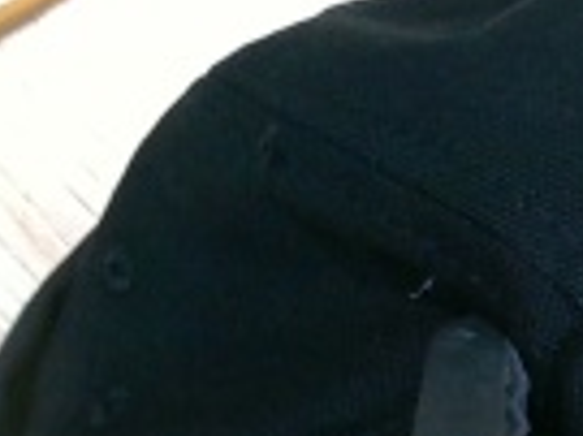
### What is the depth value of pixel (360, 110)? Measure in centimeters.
12.1 centimeters

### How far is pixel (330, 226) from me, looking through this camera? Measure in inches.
4.7 inches

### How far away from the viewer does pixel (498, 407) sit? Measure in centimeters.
8.2 centimeters

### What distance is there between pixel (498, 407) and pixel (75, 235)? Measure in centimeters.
15.5 centimeters

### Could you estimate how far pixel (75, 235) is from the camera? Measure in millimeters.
223 millimeters

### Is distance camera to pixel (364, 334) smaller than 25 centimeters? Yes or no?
yes

